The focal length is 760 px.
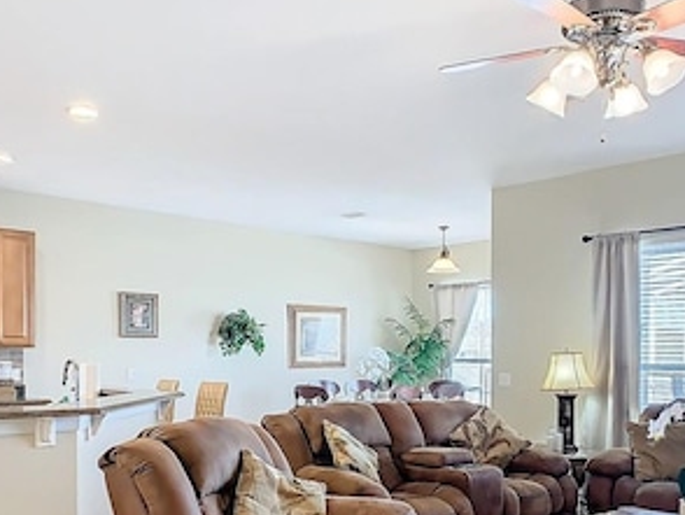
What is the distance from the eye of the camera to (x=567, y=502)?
5.11 m

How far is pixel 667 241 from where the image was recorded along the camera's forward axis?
5694 millimetres

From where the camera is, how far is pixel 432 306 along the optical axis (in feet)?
33.2

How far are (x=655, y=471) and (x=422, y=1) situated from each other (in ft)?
11.1

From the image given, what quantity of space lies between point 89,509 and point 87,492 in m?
0.10

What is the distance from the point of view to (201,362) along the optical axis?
8.06 meters

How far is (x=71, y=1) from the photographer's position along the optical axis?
326 cm

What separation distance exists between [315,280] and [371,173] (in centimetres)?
329

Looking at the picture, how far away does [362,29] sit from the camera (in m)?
3.52

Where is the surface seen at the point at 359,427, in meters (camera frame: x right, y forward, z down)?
(0.11, 4.68, 1.07)

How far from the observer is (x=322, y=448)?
14.2ft

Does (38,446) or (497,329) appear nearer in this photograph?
(38,446)

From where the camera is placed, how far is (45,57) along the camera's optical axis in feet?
12.6

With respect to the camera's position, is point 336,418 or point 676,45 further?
point 336,418

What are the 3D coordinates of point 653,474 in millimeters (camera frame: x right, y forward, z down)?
(2050, 4886, 1433)

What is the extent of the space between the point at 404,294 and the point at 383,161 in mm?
4659

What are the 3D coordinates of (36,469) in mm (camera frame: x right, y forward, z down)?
(-1453, 3514, 1010)

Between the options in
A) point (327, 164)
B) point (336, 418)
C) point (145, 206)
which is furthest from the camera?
point (145, 206)

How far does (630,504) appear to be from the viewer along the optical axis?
488 centimetres

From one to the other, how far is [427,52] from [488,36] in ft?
1.03

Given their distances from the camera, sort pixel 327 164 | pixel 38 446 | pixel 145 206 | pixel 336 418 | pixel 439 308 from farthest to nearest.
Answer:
pixel 439 308 > pixel 145 206 > pixel 327 164 > pixel 336 418 > pixel 38 446

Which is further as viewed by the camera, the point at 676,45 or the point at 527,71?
the point at 527,71

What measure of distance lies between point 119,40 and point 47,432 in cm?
184
